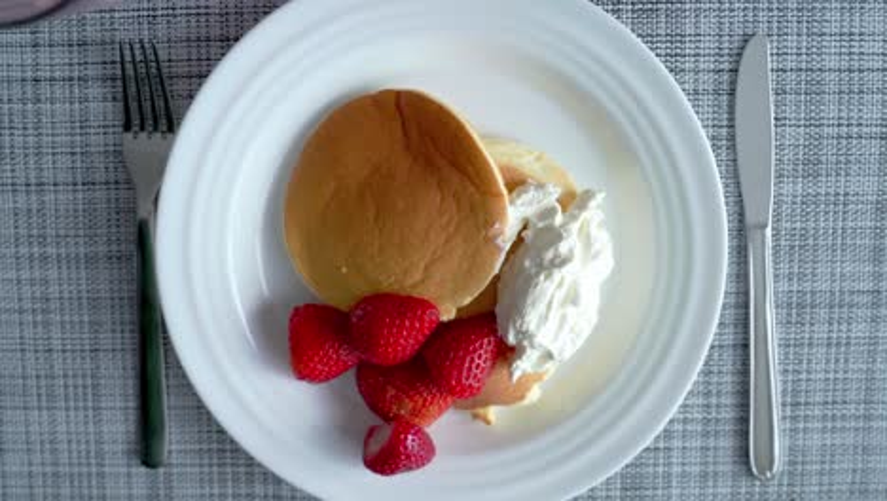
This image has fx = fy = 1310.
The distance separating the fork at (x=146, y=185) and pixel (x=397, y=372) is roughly 15.0 cm.
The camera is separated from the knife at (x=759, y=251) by 63.6 cm.
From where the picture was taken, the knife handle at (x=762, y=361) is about 64.3 cm away.
